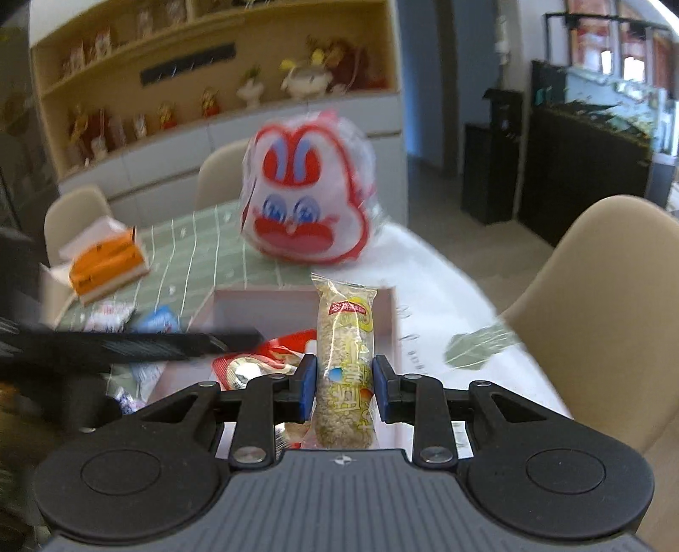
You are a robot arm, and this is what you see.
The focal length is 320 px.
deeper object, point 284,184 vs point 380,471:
point 284,184
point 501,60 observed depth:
1548 millimetres
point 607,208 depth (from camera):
411 millimetres
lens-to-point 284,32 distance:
1122 millimetres
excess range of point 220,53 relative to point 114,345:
996 millimetres
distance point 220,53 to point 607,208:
1596 millimetres
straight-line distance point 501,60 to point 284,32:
1463 millimetres
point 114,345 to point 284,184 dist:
319 millimetres
